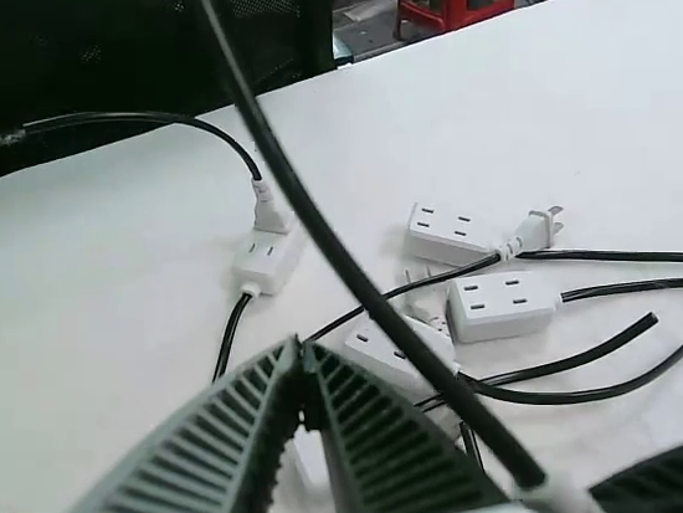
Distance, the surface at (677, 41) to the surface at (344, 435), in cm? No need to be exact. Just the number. 51
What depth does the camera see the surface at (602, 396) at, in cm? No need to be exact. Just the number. 26
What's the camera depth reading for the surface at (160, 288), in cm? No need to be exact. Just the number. 35
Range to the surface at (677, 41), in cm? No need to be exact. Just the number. 47
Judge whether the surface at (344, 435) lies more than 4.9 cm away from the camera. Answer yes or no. yes
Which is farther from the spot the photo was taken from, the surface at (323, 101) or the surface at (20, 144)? surface at (20, 144)
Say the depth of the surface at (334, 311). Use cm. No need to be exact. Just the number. 32
